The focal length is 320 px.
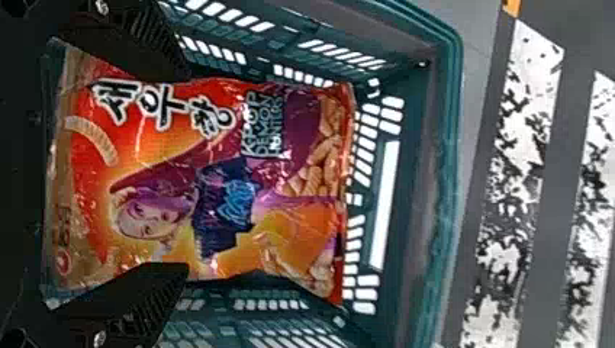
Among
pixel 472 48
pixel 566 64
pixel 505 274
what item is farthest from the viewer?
pixel 566 64

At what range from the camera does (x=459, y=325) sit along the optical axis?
4.650 ft

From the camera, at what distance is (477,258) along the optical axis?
1.47m

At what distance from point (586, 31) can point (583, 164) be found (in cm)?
77.5

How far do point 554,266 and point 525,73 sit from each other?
1.05 meters

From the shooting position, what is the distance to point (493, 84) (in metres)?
1.51

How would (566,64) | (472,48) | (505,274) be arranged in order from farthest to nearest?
(566,64) → (505,274) → (472,48)

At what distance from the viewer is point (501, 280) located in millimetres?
1529

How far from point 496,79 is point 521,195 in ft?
1.97

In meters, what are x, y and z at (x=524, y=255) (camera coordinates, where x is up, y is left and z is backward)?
(-0.428, -1.110, -1.597)

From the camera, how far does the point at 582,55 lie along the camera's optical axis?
1.79 metres

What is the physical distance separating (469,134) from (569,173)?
898 mm

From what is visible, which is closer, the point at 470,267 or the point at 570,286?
the point at 470,267

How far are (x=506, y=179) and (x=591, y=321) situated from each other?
3.649 ft

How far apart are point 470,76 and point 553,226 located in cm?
100.3

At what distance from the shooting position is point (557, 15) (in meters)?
1.71

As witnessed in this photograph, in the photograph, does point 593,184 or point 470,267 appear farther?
point 593,184

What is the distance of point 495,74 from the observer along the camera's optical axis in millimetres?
1513

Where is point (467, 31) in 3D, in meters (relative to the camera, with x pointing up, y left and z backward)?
(0.616, -0.696, -1.357)

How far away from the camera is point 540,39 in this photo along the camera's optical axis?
164.4 centimetres

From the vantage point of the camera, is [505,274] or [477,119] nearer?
[477,119]

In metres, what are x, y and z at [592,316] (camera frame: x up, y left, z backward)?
(-0.848, -1.670, -1.834)

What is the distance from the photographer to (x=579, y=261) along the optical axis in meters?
1.79
